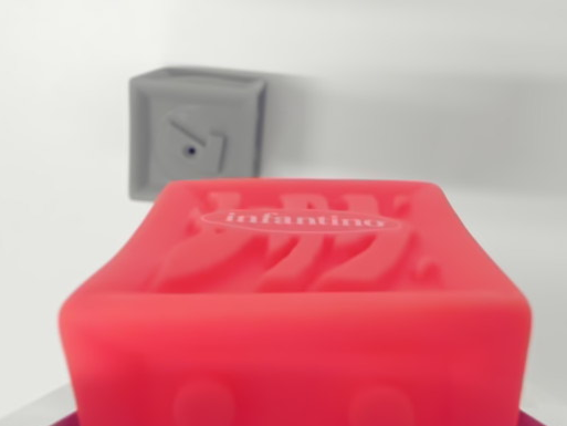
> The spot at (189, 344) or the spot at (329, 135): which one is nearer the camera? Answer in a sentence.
Comparing the spot at (189, 344) and the spot at (329, 135), the smaller distance from the camera belongs to the spot at (189, 344).
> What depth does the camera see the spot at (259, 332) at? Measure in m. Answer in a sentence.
The camera sees the spot at (259, 332) at a depth of 0.068m.
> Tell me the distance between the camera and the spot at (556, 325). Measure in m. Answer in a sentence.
Relative to the camera, the spot at (556, 325) sits at a depth of 0.314m.
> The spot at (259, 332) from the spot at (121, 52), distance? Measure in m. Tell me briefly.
Straight-line distance, the spot at (259, 332) to the spot at (121, 52): 0.248m.
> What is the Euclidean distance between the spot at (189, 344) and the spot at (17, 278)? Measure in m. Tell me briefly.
Straight-line distance, the spot at (189, 344) to the spot at (17, 278): 0.293m.
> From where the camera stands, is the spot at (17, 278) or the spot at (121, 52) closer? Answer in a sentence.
Out of the spot at (17, 278) and the spot at (121, 52), closest to the camera is the spot at (121, 52).
